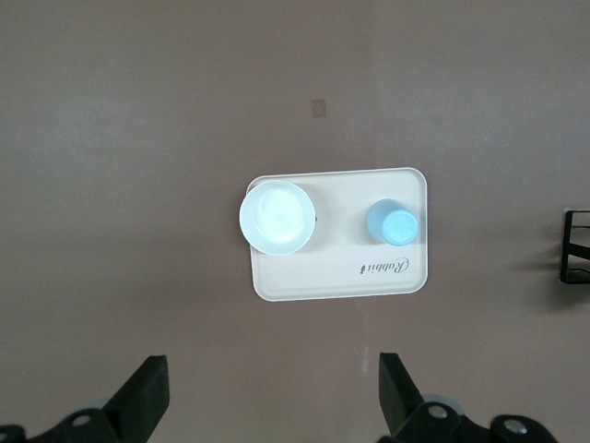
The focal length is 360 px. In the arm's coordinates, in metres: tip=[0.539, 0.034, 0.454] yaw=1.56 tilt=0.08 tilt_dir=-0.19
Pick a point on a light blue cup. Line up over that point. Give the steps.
Light blue cup: pixel (392, 225)
Where the gripper would land: (295, 220)
Offset right in the picture ≈ 0.144 m
Offset up in the picture ≈ 0.000 m
Picture right, in the arm's axes = (cos(yaw), sin(yaw)) = (cos(1.56), sin(1.56)) = (0.011, 1.000)
Picture up, in the arm's axes = (-sin(yaw), cos(yaw)) = (-1.000, 0.011)
Move = offset right * picture right + offset up * picture up = 0.144 * (0.011, 1.000) + 0.000 * (-1.000, 0.011) = (0.002, 0.144) m
Target = tip + move = (0.539, 0.034) + (0.002, 0.144) = (0.541, 0.178) m
Distance to move = sqrt(0.002^2 + 0.144^2) = 0.144 m
Already lined up (within 0.02 m)? 0.144 >= 0.02, so no
